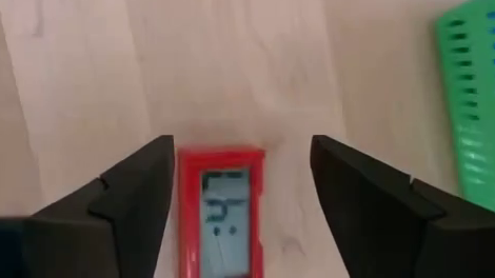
[request] The red timer is fixed in place; which horizontal direction should the green basket at (x=492, y=30) be shifted to reach it?
[A] right
[B] left
[reply] B
[request] Moving the green basket at (x=492, y=30) toward the red timer: up or down, as seen in the picture?
[A] down
[B] up
[reply] A
[request] Is a 80 millimetres forward movement of the gripper going to overshoot the green basket at (x=492, y=30) with the fingertips?
[A] Yes
[B] No
[reply] A
